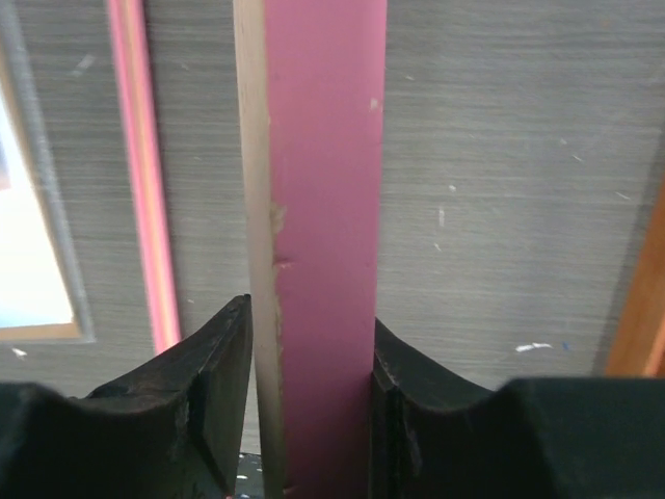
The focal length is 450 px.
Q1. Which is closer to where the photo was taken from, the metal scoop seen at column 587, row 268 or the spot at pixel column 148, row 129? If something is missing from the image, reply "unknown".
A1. unknown

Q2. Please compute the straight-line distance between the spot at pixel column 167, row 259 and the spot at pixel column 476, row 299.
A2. ~10.8 in

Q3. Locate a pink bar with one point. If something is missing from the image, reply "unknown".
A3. column 328, row 156

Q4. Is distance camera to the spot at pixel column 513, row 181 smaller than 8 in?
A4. No

